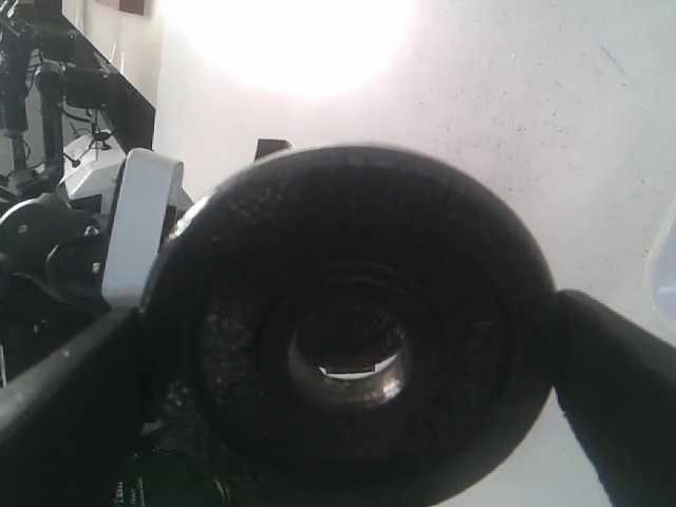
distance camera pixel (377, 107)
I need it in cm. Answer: 49.0
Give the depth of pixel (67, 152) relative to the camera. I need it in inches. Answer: 68.9
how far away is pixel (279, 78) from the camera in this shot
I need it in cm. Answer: 65.8
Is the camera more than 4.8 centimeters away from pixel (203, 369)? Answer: yep
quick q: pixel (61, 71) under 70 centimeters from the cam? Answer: nope
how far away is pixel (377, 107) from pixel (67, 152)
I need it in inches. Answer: 62.1
